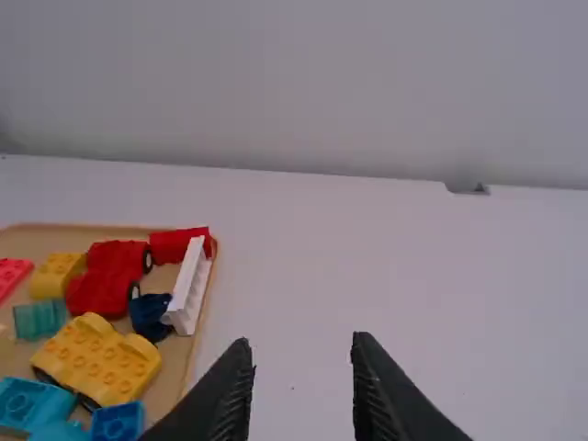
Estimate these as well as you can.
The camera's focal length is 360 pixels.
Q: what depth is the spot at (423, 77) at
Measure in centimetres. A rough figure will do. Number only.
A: 50
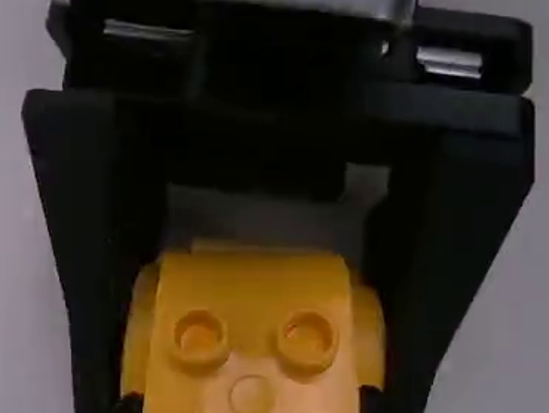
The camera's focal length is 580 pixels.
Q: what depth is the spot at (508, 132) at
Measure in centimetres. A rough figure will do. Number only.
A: 11
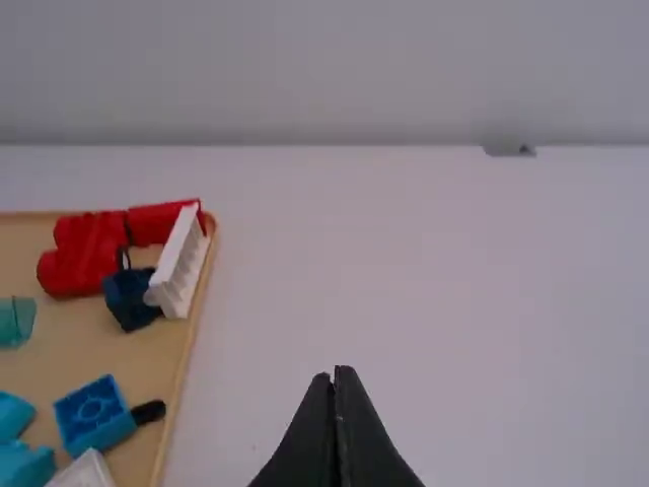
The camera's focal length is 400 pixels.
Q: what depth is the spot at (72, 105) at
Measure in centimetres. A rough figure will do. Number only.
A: 51
